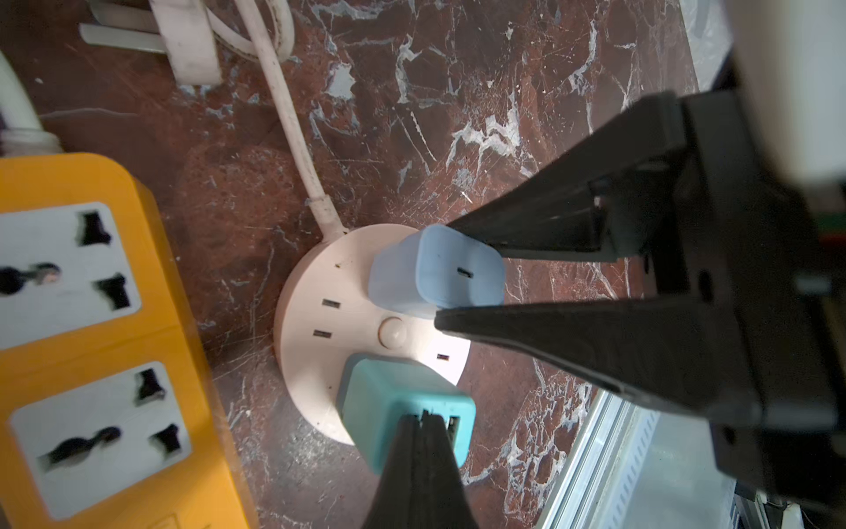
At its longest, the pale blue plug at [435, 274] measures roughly fifty-eight millimetres.
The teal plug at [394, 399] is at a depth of ninety-five millimetres.
